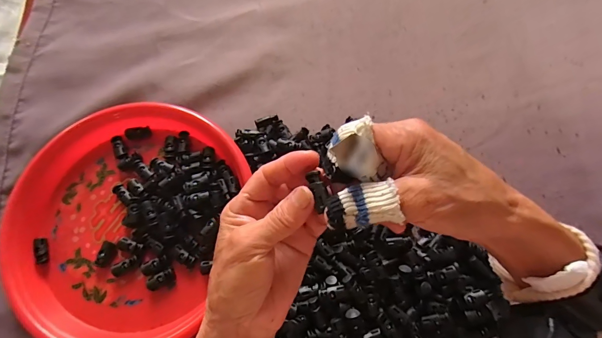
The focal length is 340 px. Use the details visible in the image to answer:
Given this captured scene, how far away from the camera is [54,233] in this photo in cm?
36.8

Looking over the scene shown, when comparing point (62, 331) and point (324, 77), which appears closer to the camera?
point (62, 331)

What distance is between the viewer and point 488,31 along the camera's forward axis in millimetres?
430

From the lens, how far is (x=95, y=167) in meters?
0.388

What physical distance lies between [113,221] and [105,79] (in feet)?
0.611

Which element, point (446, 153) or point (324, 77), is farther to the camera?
point (324, 77)

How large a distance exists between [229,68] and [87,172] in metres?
0.206

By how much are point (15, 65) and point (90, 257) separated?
26.7 cm

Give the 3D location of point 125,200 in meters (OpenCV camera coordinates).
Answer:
(-0.190, 0.034, 0.363)

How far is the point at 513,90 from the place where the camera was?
1.324 feet

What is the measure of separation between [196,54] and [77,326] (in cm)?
32.7

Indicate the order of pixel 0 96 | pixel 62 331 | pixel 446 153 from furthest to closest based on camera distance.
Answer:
pixel 0 96
pixel 62 331
pixel 446 153

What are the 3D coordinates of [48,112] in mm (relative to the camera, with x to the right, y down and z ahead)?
(-308, -69, 409)

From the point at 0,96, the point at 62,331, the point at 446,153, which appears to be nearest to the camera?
the point at 446,153

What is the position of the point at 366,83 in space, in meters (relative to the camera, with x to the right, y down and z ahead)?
(0.081, -0.105, 0.412)

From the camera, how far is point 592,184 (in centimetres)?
36.7

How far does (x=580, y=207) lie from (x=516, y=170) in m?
0.073

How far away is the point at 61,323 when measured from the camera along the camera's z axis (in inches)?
12.82

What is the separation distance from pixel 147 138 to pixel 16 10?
0.285m

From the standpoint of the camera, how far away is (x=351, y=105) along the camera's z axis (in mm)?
403

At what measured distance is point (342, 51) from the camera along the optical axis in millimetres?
420

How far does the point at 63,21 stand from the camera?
1.481 ft

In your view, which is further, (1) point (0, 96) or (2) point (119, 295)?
(1) point (0, 96)
